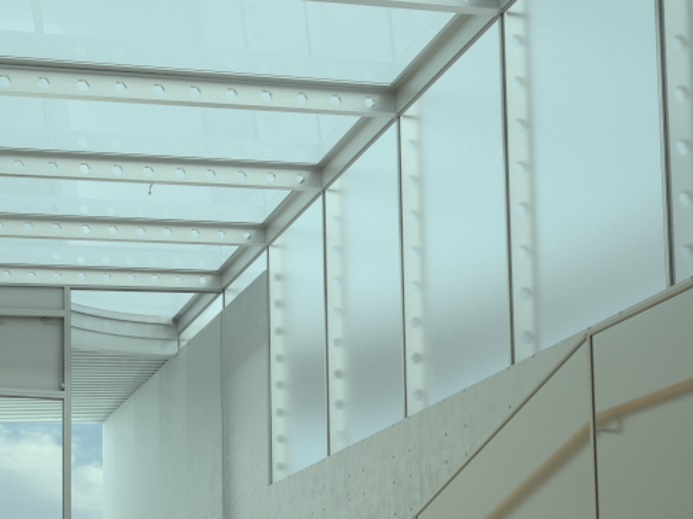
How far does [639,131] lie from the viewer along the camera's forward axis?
297 inches

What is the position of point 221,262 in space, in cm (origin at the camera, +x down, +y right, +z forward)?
(4, -151, 1500)

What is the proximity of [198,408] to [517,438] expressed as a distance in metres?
9.89

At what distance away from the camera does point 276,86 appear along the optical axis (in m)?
10.5

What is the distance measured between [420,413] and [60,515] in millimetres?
5821

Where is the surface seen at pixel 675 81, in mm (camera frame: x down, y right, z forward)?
(-901, 1770, 7313)

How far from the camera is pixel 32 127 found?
35.5ft

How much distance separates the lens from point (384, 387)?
411 inches

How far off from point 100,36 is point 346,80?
215 centimetres

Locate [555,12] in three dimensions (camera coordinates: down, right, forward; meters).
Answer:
(-1.50, 1.31, 8.64)

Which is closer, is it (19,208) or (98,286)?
(19,208)

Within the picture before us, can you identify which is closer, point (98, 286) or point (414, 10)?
point (414, 10)

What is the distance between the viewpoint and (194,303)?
15.1m

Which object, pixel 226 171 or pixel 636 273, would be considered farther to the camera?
pixel 226 171

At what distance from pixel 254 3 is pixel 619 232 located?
10.7ft

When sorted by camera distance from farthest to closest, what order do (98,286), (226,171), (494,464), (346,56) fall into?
(98,286) > (226,171) > (346,56) > (494,464)

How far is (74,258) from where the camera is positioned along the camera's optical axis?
14.3 meters

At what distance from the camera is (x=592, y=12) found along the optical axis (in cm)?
822

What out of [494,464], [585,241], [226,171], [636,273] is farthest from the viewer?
[226,171]

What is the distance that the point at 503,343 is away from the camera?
8671mm

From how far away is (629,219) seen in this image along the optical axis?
7.50 metres

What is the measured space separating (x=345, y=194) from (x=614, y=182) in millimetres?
4388

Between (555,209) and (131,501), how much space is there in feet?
24.8
